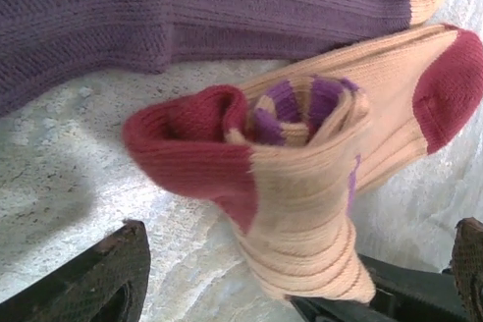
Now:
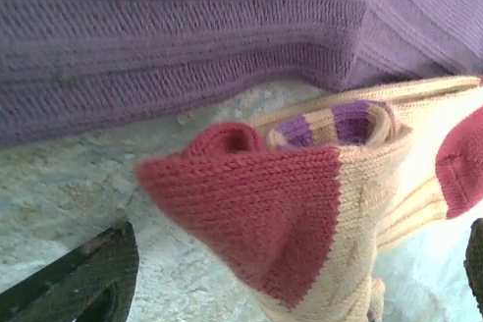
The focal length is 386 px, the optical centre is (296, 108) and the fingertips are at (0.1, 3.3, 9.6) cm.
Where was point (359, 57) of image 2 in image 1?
[186, 23]
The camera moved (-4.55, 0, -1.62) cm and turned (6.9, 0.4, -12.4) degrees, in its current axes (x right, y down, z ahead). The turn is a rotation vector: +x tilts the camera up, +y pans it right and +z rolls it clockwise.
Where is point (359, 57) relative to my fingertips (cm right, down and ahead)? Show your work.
In image 1: (186, 23)
Lens distortion: small
With the camera's turn undone = (186, 23) rotated by (-6.9, -0.4, 12.4) degrees = (201, 49)
Shift in x = 201 - 359 = -158 px
Pixels from centre = 201 - 296 = -95 px
Depth = (focal length * move right - pixels from centre * move ahead) / shift = (386 * (-4.55) - (-95) * (-1.62)) / (-158) = (-1756.3 - 153.9) / (-158) = -1910.2 / (-158) = 12.1 cm
Right of the camera = (x - centre x) * depth / focal length = (359 - 296) * 12.1 / 386 = 2.0 cm
Down from the camera = (y - centre y) * depth / focal length = (57 - 108) * 12.1 / 386 = -1.6 cm
Offset = (right, down, depth) - fingertips = (2.0, -1.6, 12.1) - (0.1, 3.3, 9.6) = (1.9, -4.9, 2.5) cm
Would the fingertips close on that exact spot? no
